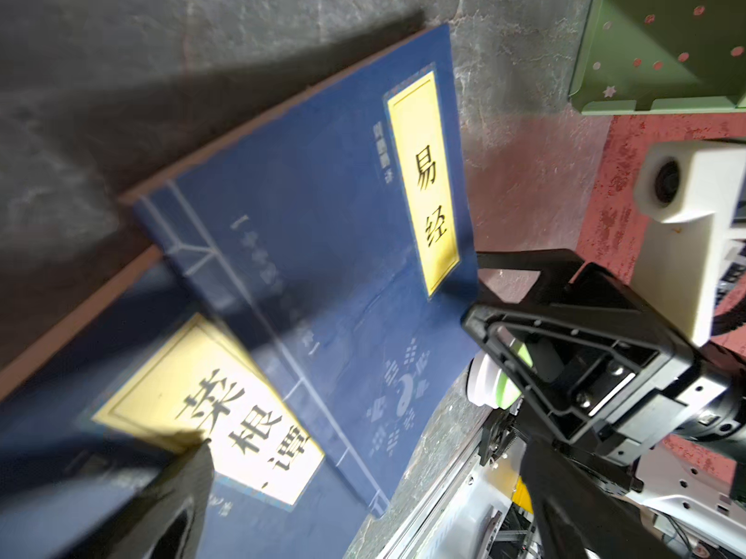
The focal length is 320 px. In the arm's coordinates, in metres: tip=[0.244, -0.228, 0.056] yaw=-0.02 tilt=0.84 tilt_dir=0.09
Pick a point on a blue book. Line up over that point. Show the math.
Blue book: pixel (311, 220)
Going straight down, the gripper lands at: (302, 400)
Error right in the picture: about 0.009 m
Error up in the picture: about 0.061 m
Picture right, in the arm's axes = (cos(yaw), sin(yaw)) = (cos(-0.02), sin(-0.02)) = (1.000, -0.020)
Picture up, in the arm's axes = (-sin(yaw), cos(yaw)) = (0.020, 1.000)
Move = error right * picture right + error up * picture up = 0.009 * (1.000, -0.020) + 0.061 * (0.020, 1.000) = (0.010, 0.061) m
Target = tip + move = (0.244, -0.228) + (0.010, 0.061) = (0.254, -0.167) m
Length of the move = sqrt(0.010^2 + 0.061^2) = 0.062 m
Lined up already (within 0.02 m)? 0.062 >= 0.02, so no
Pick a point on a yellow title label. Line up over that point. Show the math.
Yellow title label: pixel (413, 107)
Going straight down, the gripper lands at: (302, 400)
Error right in the picture: about 0.061 m
Error up in the picture: about 0.094 m
Picture right, in the arm's axes = (cos(yaw), sin(yaw)) = (cos(-0.02), sin(-0.02)) = (1.000, -0.020)
Picture up, in the arm's axes = (-sin(yaw), cos(yaw)) = (0.020, 1.000)
Move = error right * picture right + error up * picture up = 0.061 * (1.000, -0.020) + 0.094 * (0.020, 1.000) = (0.063, 0.093) m
Target = tip + move = (0.244, -0.228) + (0.063, 0.093) = (0.307, -0.135) m
Length of the move = sqrt(0.063^2 + 0.093^2) = 0.112 m
Lined up already (within 0.02 m)? 0.112 >= 0.02, so no
